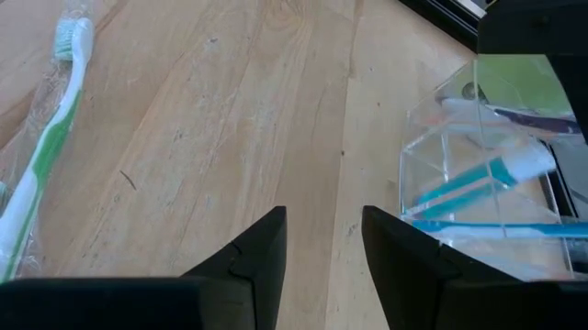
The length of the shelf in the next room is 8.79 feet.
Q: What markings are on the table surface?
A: The table surface has grain lines and small dark knots.
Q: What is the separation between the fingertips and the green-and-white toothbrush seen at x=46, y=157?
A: 5.5 inches
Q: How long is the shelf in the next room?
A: The shelf in the next room is 8.79 feet long.
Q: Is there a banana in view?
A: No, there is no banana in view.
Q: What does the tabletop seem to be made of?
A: The tabletop seems to be made of wood.
